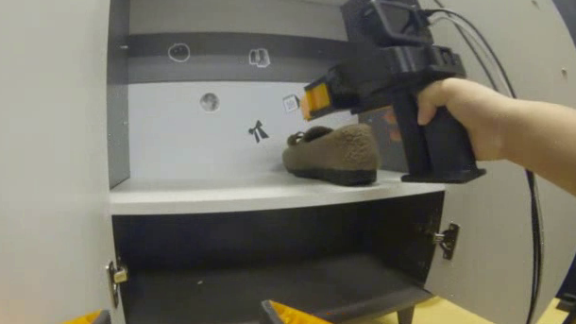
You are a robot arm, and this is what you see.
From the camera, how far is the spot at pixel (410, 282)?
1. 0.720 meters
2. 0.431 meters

2

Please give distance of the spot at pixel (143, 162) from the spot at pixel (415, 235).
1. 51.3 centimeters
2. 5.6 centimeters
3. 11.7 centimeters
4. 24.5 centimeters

1

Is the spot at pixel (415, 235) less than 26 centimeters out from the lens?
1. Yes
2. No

2

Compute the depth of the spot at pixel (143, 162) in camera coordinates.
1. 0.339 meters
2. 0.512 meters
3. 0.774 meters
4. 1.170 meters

2

